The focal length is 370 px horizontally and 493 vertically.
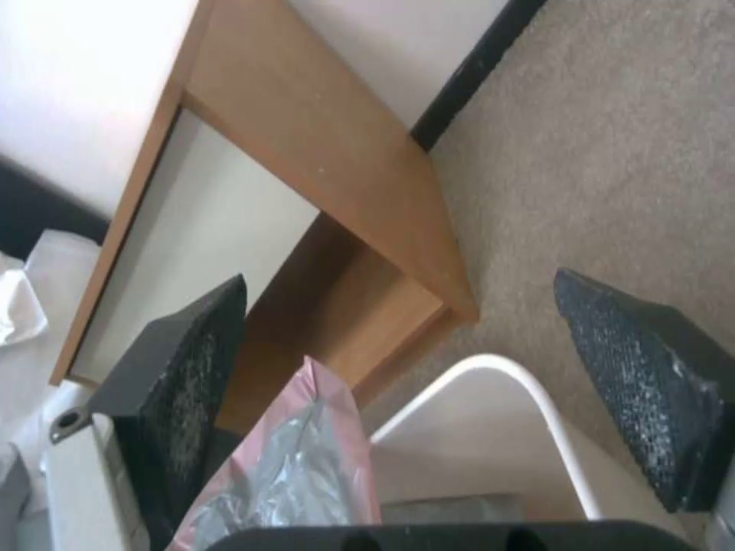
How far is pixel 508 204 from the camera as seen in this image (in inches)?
22.88

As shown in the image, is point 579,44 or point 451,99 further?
point 451,99

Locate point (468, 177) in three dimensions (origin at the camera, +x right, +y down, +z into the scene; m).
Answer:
(0.182, -0.133, 0.664)

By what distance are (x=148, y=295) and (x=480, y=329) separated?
446 mm

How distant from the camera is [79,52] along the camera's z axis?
0.58 meters

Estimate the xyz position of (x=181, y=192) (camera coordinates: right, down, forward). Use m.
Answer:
(-0.184, -0.062, 0.368)

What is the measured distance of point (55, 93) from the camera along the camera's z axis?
1.981 feet

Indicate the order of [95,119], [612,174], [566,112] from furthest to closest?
[95,119], [566,112], [612,174]

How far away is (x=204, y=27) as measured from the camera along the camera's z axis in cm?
38.0

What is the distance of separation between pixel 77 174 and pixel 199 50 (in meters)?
0.50

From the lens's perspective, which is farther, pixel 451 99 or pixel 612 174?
pixel 451 99

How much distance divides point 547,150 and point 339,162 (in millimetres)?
322

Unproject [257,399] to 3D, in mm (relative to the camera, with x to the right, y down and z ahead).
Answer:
(-203, 173, 689)

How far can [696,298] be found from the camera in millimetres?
375

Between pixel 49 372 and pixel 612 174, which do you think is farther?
pixel 49 372

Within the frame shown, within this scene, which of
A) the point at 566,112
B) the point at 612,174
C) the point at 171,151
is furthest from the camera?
the point at 566,112

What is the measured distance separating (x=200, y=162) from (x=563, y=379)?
1.454ft

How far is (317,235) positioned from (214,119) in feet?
1.59

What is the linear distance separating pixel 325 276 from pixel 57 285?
0.46 m

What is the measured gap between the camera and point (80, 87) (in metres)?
0.60

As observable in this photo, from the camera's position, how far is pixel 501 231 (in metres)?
0.58

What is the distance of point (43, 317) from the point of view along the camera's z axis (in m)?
0.56

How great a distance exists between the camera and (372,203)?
47.4cm
